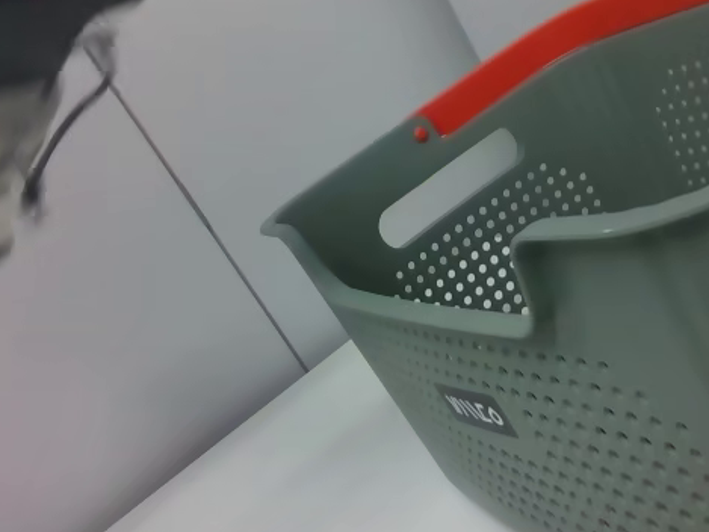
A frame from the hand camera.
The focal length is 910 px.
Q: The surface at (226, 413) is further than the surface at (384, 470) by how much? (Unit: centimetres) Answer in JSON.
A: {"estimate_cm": 27.4}
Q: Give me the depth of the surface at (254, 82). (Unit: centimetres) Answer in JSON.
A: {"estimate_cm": 88.1}
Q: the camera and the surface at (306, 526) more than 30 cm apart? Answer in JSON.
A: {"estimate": true}
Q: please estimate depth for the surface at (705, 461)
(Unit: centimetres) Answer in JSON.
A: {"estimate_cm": 26.6}
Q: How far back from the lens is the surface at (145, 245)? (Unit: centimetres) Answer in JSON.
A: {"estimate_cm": 85.1}
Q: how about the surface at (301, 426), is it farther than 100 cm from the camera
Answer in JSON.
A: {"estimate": false}
